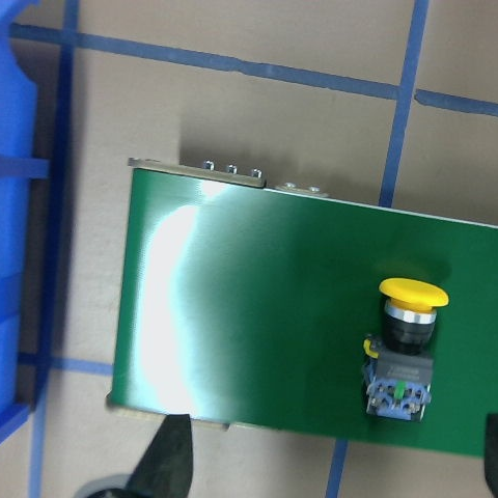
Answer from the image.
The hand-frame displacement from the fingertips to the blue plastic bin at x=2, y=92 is 20 centimetres left, 14 centimetres up and 15 centimetres forward.
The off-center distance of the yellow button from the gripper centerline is 5 centimetres right.
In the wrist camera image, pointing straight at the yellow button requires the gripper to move up.
